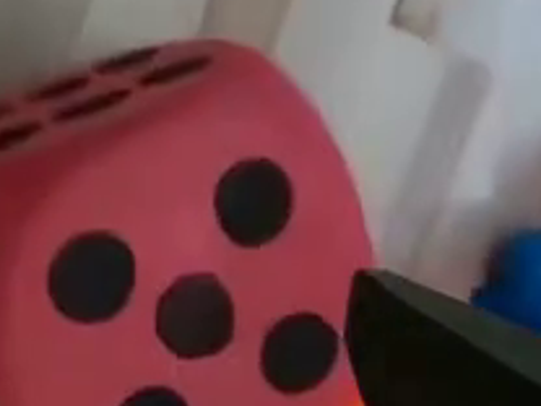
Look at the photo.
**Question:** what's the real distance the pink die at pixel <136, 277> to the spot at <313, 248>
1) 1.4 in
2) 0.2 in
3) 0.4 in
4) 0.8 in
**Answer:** 1)

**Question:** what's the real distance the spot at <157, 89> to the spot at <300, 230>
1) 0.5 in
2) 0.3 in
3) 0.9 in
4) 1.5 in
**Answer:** 4)

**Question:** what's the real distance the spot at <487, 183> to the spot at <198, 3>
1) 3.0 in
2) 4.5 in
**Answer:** 2)

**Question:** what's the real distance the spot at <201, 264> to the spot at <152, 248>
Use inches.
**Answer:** 0.4 in

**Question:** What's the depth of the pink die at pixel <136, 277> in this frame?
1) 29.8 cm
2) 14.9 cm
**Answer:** 2)

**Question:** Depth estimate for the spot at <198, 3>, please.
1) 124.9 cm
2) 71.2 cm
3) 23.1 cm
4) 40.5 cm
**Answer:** 3)

